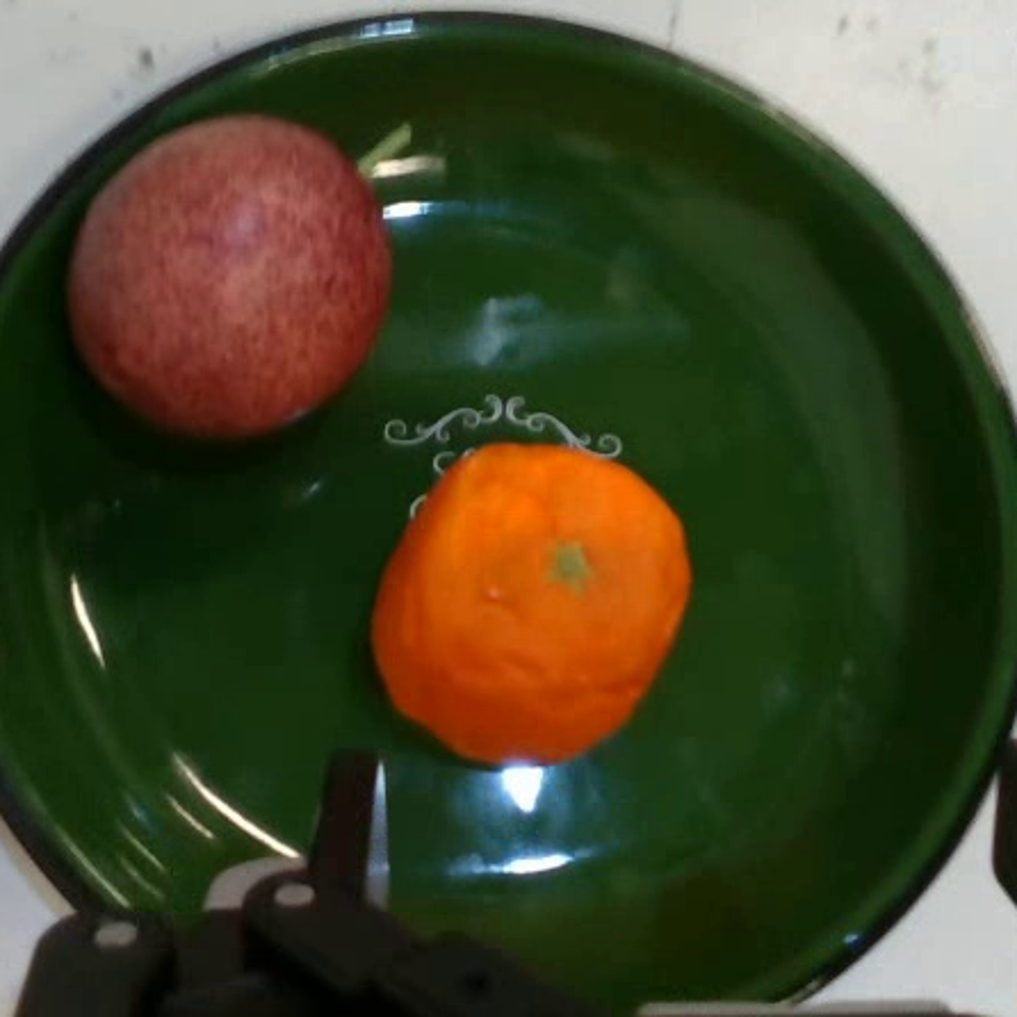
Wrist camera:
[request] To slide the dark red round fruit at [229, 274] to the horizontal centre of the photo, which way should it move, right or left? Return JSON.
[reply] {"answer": "right"}
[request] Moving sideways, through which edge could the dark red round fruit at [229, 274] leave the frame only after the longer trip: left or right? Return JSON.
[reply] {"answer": "right"}
